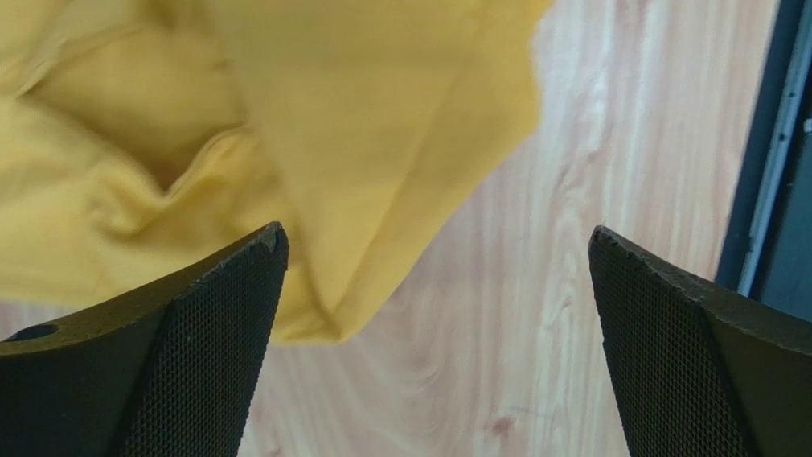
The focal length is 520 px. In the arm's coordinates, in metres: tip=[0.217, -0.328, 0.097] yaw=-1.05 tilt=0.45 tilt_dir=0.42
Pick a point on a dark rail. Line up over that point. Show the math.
Dark rail: pixel (797, 76)
Going straight down, the gripper lands at: (429, 129)
Offset right in the image ≈ 0.166 m
Offset up in the image ≈ 0.022 m
Image right, in the arm's axes = (cos(yaw), sin(yaw)) = (cos(-1.05), sin(-1.05)) = (0.498, -0.867)
Image up, in the arm's axes = (-sin(yaw), cos(yaw)) = (0.867, 0.498)
Move = offset right × image right + offset up × image up = 0.166 × (0.498, -0.867) + 0.022 × (0.867, 0.498) = (0.102, -0.133) m
Target = tip + move = (0.217, -0.328) + (0.102, -0.133) = (0.319, -0.461) m
Length of the move = √(0.102² + (-0.133)²) = 0.168 m
Lined up to begin with (within 0.02 m)? 0.168 ≥ 0.02, so no
